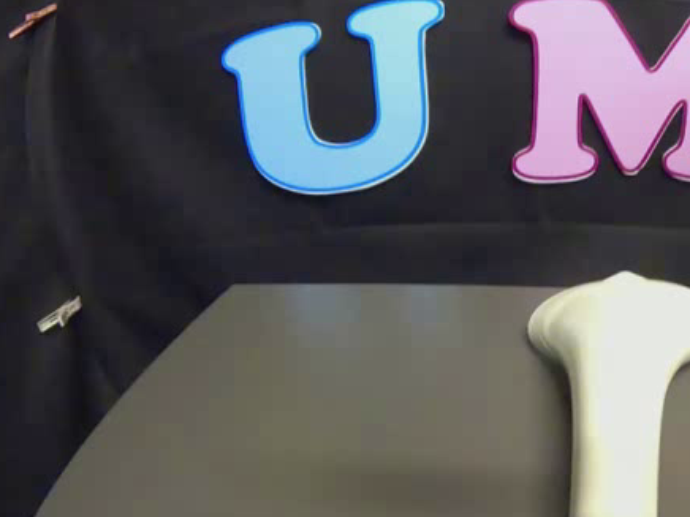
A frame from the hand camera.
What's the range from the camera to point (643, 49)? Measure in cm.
Estimated at 54.9 cm.
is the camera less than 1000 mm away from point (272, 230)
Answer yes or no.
yes
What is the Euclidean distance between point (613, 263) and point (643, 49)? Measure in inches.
Around 14.3 in.
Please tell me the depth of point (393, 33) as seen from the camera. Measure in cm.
It's 65.0 cm away.
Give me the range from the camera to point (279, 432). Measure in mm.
About 314 mm from the camera.
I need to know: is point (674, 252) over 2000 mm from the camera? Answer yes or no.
no
